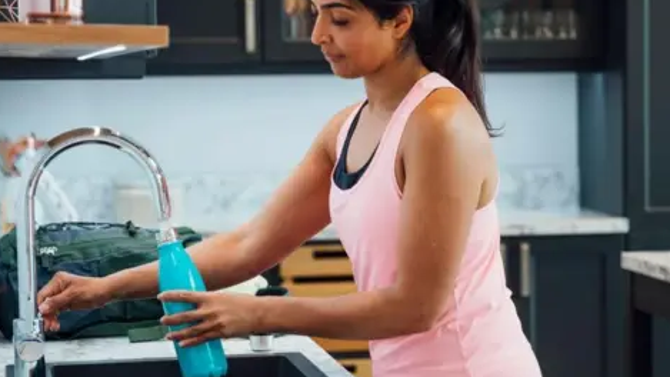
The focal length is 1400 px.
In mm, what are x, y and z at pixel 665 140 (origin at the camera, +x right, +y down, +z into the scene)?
(1063, -154, 4515)

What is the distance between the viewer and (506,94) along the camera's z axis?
502 cm

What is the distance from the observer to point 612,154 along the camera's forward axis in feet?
15.1

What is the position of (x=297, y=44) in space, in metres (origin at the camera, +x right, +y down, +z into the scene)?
(-0.12, -0.46, 4.50)

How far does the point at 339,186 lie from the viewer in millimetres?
2074

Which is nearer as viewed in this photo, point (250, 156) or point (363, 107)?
point (363, 107)

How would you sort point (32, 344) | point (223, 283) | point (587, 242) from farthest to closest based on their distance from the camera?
1. point (587, 242)
2. point (223, 283)
3. point (32, 344)

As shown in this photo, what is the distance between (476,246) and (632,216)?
2.61 metres

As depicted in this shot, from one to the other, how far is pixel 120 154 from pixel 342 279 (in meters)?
0.95

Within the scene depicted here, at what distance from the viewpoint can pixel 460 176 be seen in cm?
188

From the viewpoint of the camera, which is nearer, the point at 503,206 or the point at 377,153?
the point at 377,153

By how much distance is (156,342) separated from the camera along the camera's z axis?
2372mm

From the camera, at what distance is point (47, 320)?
2104mm

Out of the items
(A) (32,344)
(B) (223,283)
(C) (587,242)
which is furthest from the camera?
(C) (587,242)

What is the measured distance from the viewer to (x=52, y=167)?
4.70 meters

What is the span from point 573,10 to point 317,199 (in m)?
2.59

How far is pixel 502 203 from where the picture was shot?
495cm

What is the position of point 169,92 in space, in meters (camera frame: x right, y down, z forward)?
(-0.56, -0.33, 4.77)

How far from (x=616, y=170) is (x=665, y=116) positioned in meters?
0.23

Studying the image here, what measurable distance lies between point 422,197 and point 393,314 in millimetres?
161

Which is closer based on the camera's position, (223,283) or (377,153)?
(377,153)

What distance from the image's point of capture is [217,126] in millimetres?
4810

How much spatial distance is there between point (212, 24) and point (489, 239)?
8.51 feet
